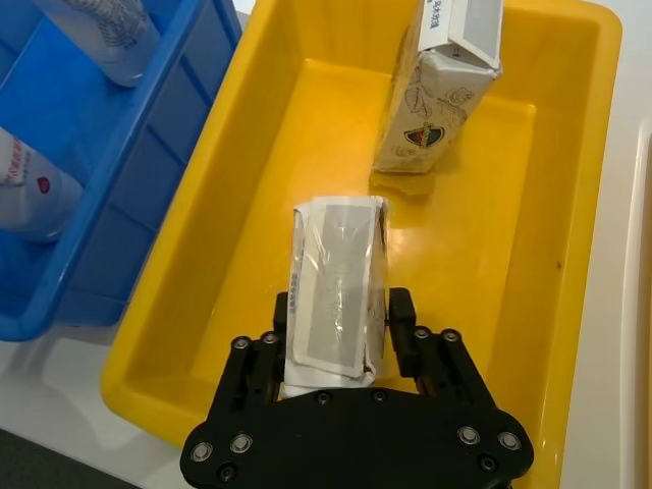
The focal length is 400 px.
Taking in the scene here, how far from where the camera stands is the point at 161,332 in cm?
18.2

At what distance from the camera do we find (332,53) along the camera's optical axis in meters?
0.26

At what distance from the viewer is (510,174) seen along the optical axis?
246 mm

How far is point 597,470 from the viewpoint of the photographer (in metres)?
0.20

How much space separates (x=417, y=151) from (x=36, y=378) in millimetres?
259

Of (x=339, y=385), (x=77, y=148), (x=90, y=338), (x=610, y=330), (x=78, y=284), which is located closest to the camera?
(x=339, y=385)

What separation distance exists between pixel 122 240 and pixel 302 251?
0.12 m

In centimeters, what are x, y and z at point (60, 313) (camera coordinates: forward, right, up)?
(18.8, -12.6, -3.3)

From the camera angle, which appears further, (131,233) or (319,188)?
(319,188)

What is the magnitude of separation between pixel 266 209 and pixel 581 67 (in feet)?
0.61

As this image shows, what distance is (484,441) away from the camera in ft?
0.35

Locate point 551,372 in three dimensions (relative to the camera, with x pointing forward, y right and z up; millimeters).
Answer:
(153, 86, -49)

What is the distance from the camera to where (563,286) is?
16.1cm

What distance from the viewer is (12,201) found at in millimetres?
203

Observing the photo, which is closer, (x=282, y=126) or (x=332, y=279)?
(x=332, y=279)

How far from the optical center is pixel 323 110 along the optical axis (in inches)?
10.49

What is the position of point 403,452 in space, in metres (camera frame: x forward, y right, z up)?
(0.103, 0.020, -0.054)

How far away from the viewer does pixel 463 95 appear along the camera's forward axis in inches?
6.50

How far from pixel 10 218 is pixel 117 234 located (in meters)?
0.06

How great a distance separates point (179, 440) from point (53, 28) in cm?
31.3

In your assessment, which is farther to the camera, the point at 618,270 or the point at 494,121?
the point at 494,121

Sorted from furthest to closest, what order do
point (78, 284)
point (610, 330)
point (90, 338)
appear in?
point (90, 338) → point (610, 330) → point (78, 284)

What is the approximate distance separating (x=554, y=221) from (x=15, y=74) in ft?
1.20
